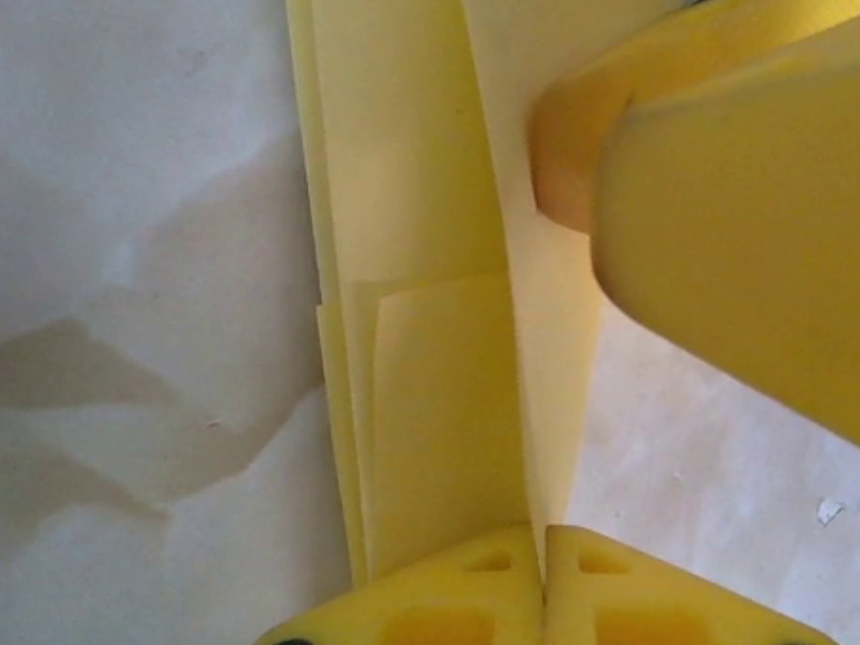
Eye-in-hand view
[INFO] TCP to the layers at pixel (400, 115) along tool axis: 1.6 cm
[INFO] TCP correction for the layers at pixel (400, 115): left 1.7 cm / up 5.3 cm
